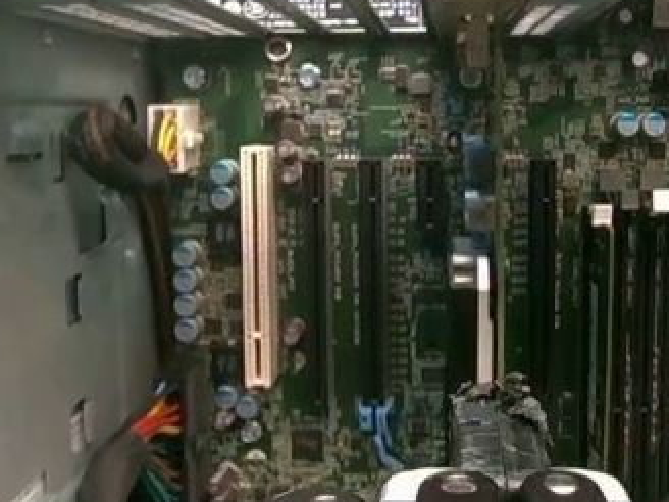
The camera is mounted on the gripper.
The depth of point (396, 147) is 0.291 m.
The image puts point (402, 443) at a depth of 0.309 m.
The depth of point (321, 433) exceeds that of point (103, 101) by 0.047 m.
The distance from the camera to the motherboard near (623, 270) comes out to 0.282 m.
